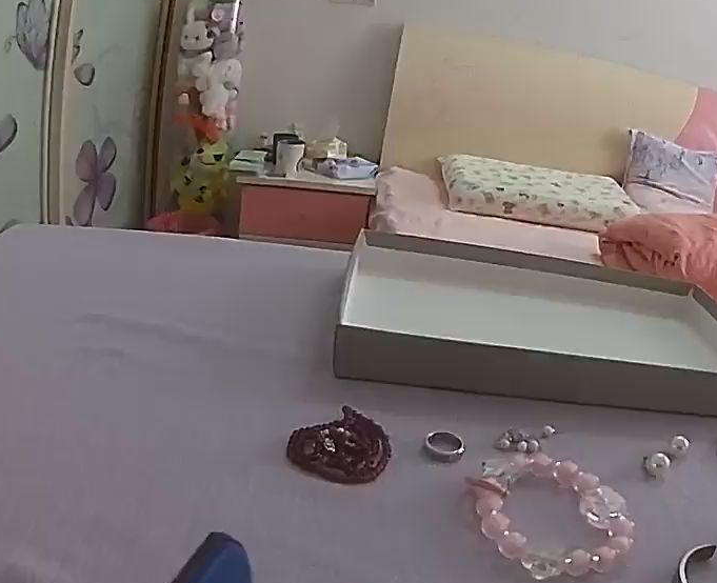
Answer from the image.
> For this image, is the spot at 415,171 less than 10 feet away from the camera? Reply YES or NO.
YES
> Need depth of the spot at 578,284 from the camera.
Maybe 1.9 feet.
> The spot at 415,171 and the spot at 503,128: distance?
Approximately 1.2 feet.
